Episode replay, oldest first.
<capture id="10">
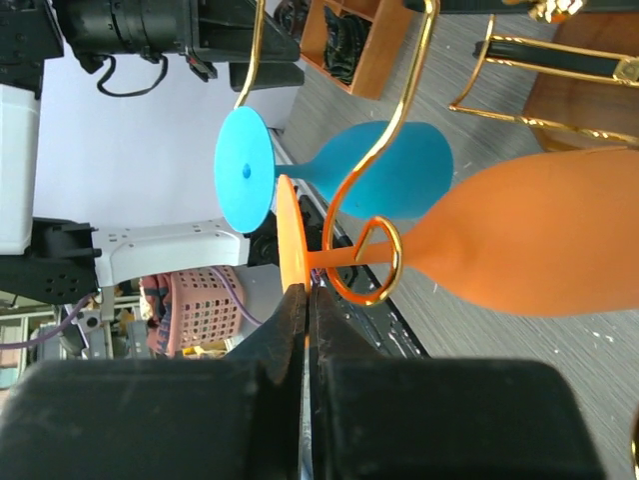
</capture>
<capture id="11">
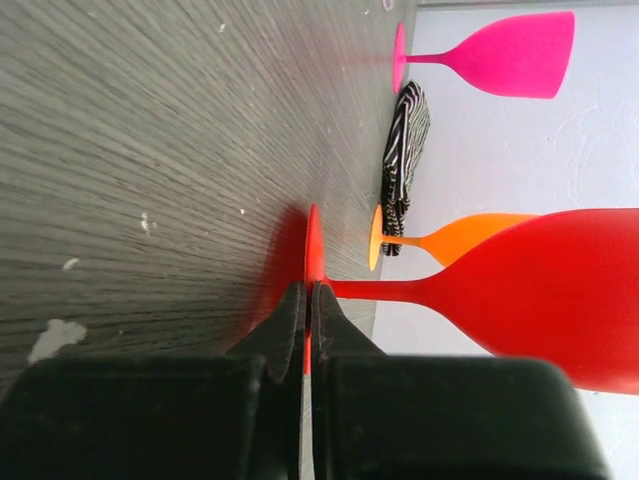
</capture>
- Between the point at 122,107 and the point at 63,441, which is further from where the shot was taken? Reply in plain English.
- That would be the point at 122,107.
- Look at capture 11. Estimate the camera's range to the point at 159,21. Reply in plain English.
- About 7.7 centimeters from the camera.
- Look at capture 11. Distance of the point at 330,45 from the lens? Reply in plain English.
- It's 19.3 centimeters away.
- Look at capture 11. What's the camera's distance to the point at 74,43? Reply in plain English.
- Roughly 6.0 centimeters.
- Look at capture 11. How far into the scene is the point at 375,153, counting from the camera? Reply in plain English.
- I'd estimate 37.4 centimeters.
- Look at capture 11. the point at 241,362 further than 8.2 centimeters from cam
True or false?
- False.
